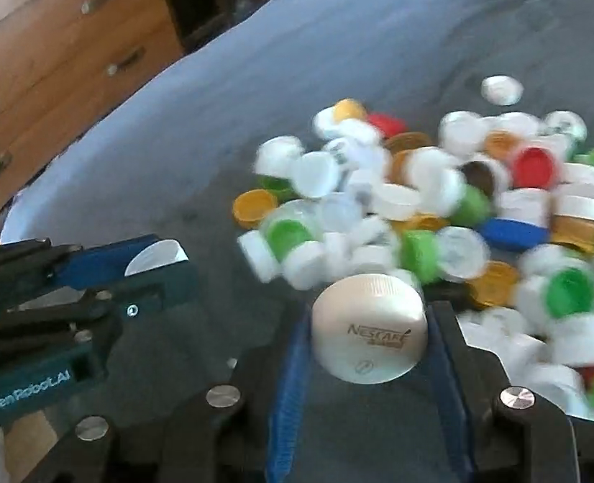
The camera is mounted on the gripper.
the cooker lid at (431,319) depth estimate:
not found
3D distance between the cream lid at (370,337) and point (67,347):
0.090 m
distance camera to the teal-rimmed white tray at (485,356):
not in frame
